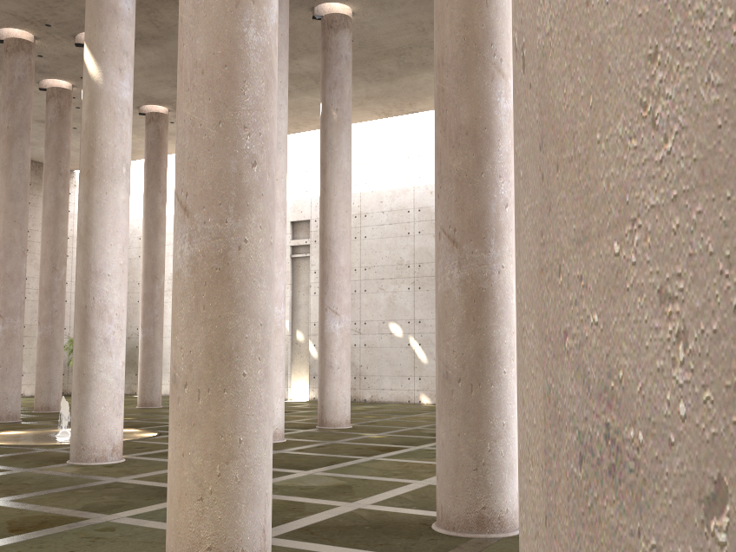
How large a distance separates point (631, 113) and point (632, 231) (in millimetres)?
177

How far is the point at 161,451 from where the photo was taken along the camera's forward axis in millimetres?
13585

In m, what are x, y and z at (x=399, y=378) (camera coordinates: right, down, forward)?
(1.19, 3.87, 28.87)

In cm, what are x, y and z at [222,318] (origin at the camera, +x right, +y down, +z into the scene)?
(-108, 32, 570)

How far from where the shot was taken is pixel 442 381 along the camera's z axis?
24.3ft

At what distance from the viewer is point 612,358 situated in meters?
1.14

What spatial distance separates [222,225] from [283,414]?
10.2 metres

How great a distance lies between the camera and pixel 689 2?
111 cm

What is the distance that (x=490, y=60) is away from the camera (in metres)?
7.55

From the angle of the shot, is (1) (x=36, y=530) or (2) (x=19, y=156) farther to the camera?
(2) (x=19, y=156)

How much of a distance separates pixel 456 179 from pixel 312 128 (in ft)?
75.1

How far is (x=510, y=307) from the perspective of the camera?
24.3ft

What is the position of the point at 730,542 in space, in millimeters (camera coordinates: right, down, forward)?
(483, 356, 1016)

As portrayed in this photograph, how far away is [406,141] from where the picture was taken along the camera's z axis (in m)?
29.7

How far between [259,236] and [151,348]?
2156cm

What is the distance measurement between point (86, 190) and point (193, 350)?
25.2 ft

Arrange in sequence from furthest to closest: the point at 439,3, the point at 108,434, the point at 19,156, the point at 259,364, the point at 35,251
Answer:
the point at 35,251 > the point at 19,156 > the point at 108,434 > the point at 439,3 > the point at 259,364

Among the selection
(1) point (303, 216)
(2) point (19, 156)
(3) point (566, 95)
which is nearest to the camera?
(3) point (566, 95)

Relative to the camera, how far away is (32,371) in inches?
1335

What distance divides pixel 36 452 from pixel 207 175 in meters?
9.67

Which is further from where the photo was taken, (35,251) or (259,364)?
(35,251)

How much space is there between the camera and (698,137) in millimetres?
1087

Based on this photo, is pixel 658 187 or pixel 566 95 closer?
pixel 658 187
